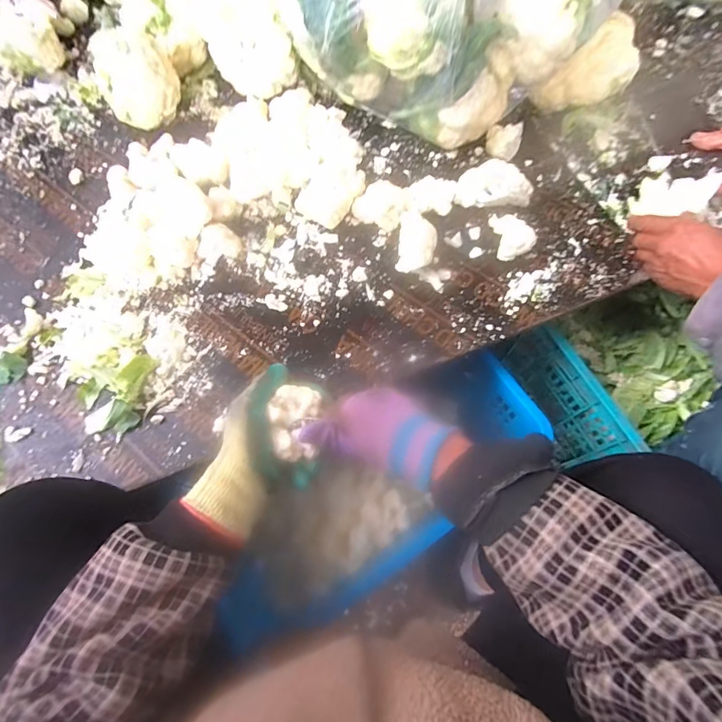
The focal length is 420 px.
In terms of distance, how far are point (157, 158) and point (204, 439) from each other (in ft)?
1.459

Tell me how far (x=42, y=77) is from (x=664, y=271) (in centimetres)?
110.5

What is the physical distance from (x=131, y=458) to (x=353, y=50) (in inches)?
25.03

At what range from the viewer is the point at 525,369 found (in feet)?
2.614

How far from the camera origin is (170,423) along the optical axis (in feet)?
1.772

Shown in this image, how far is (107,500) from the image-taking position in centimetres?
49.0

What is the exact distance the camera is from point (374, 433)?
0.387 meters

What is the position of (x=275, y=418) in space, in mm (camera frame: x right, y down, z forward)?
(-84, 57, 416)

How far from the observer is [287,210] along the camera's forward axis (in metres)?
0.666

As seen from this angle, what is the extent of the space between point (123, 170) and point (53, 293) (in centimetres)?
21.8

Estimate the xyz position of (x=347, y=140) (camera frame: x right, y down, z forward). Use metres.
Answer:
(-0.022, -0.358, 0.683)

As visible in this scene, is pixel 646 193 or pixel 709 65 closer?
pixel 646 193

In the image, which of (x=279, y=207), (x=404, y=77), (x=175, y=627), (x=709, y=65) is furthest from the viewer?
(x=709, y=65)

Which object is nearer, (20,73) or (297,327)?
(297,327)

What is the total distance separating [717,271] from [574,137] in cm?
36.9

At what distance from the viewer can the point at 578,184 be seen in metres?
0.695

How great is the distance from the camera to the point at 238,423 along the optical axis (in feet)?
1.310

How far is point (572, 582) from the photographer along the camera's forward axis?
0.305 m

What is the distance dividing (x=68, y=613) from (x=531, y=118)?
37.12 inches

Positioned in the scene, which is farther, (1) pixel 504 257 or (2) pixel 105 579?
(1) pixel 504 257

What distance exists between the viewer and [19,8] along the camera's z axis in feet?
2.727

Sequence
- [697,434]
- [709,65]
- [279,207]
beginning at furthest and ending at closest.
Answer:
[709,65] → [279,207] → [697,434]

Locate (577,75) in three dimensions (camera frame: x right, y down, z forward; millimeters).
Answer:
(354, -467, 688)
